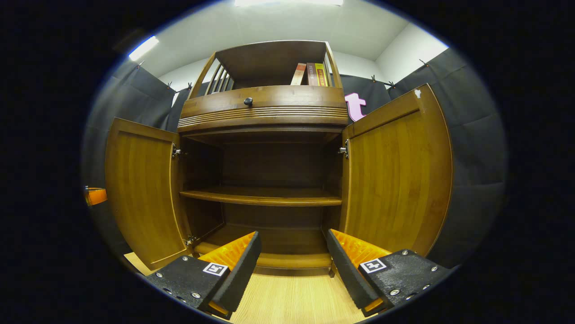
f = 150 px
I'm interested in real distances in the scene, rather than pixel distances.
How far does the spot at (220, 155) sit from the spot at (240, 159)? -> 117 mm.
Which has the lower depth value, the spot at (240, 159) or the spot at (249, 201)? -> The spot at (249, 201).
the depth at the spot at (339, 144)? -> 451 mm.
